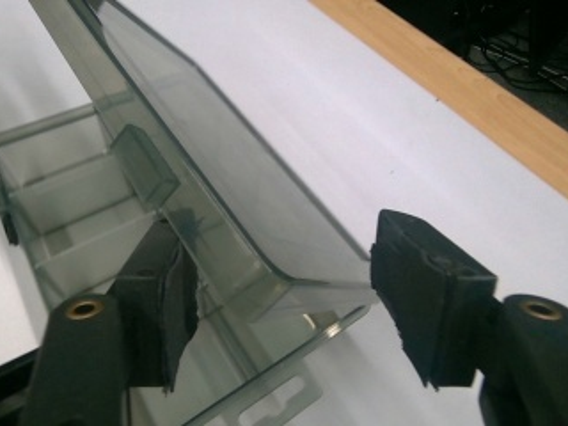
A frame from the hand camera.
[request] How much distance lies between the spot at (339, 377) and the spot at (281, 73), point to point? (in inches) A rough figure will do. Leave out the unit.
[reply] 10
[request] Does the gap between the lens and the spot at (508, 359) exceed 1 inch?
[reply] yes
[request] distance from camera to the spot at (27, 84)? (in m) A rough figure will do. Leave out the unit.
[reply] 0.30
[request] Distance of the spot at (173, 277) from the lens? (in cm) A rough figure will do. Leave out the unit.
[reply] 7
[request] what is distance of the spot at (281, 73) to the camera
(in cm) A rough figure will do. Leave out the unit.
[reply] 34
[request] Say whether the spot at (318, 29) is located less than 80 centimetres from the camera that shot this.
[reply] yes
